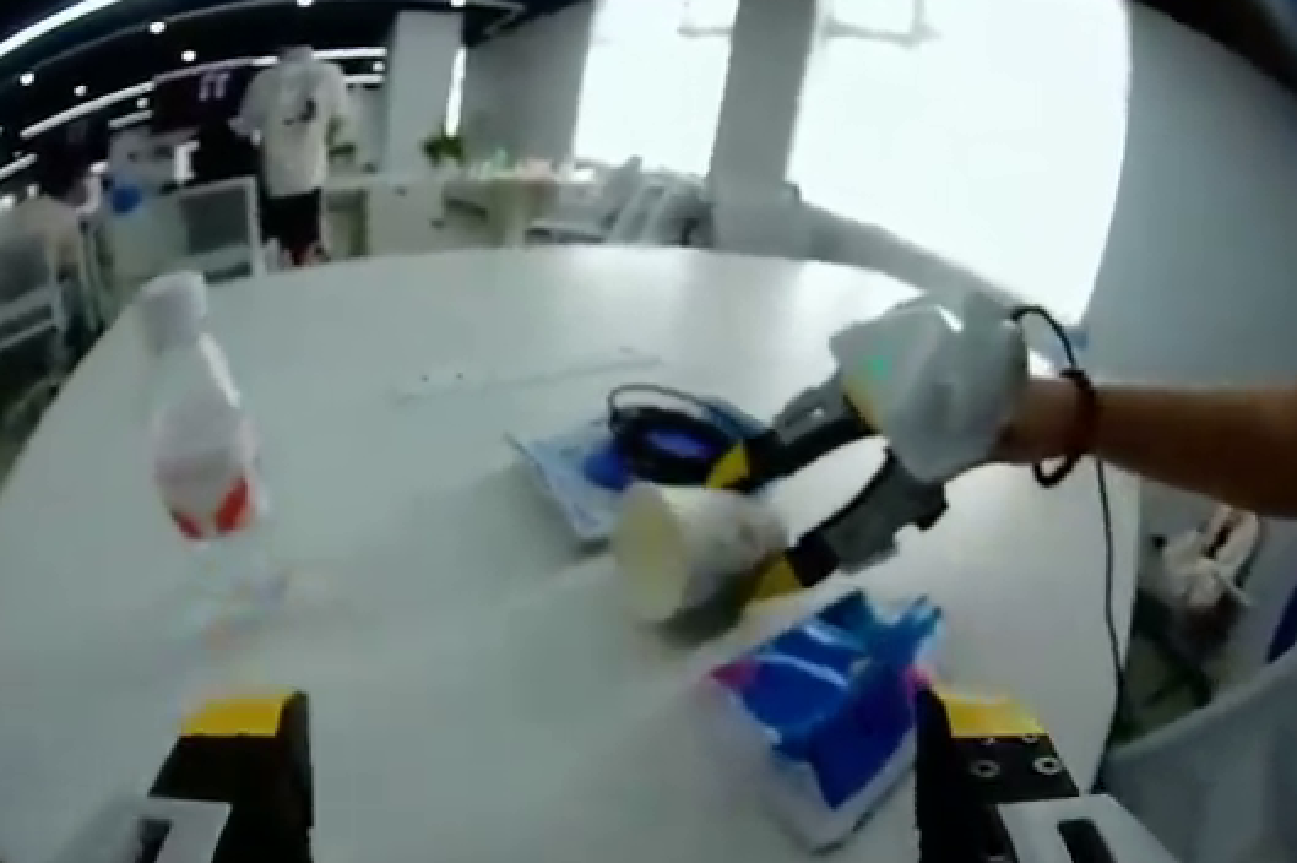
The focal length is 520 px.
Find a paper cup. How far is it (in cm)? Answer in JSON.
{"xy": [682, 543], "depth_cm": 23.8}
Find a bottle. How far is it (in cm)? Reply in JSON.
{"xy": [204, 430], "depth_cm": 16.6}
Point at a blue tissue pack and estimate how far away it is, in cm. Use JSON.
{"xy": [820, 702], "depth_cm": 21.2}
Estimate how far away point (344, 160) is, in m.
3.612
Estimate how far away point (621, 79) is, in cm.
321.5
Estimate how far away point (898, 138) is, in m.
1.859
